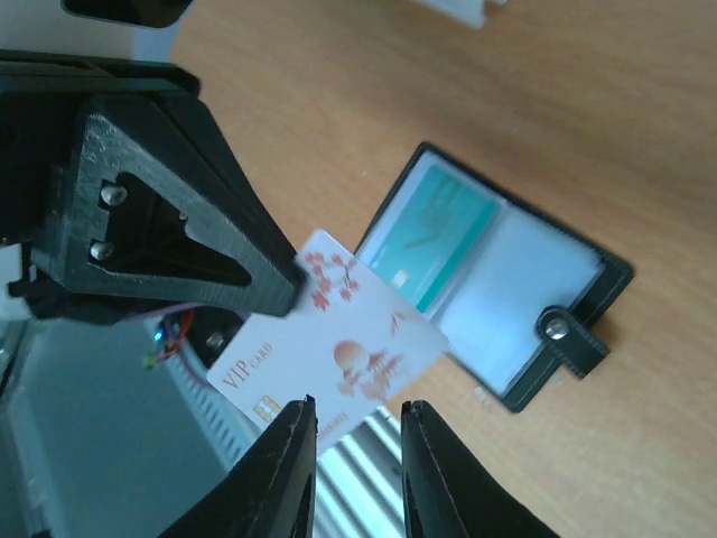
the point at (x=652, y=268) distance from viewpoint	22.1 cm
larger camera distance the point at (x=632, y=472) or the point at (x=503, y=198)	The point at (x=503, y=198)
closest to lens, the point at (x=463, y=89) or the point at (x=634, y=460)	The point at (x=634, y=460)
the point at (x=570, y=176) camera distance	24.8 cm
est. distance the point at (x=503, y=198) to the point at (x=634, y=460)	15.5 cm
